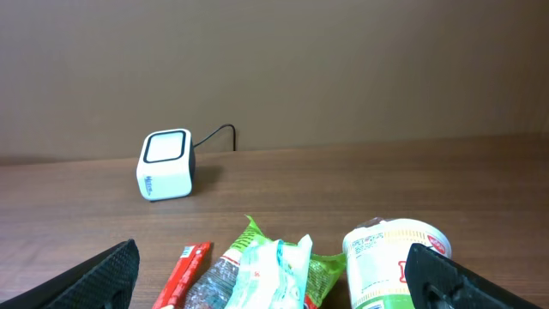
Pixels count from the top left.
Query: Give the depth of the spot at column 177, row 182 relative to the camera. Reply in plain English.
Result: The spot at column 177, row 182 appears at a camera distance of 0.481 m.
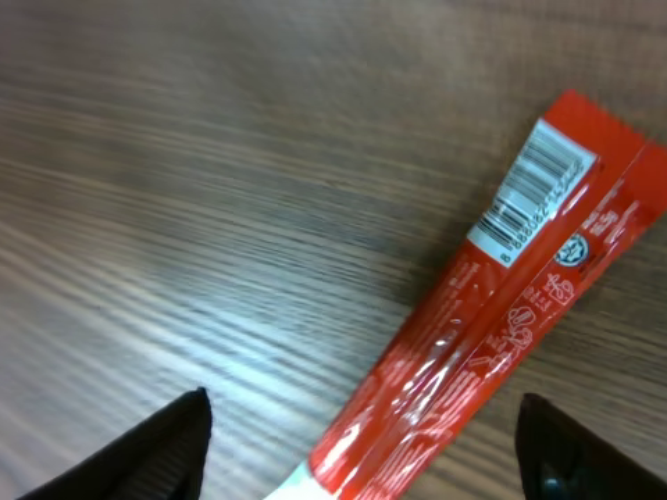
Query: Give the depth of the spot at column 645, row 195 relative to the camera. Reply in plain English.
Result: The spot at column 645, row 195 appears at a camera distance of 0.098 m.
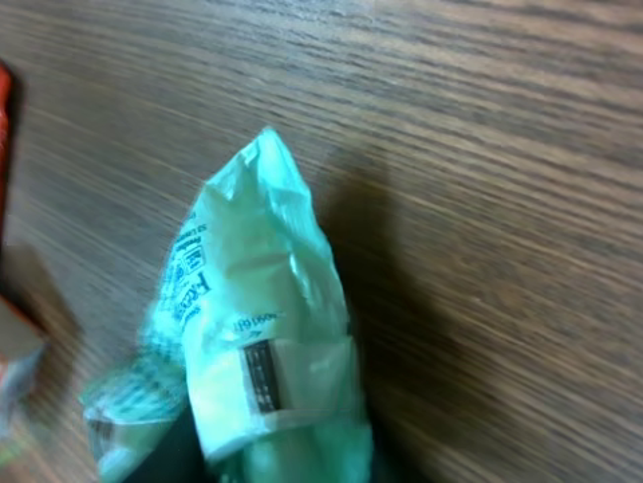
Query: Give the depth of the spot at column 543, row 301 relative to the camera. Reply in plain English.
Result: The spot at column 543, row 301 appears at a camera distance of 0.083 m.
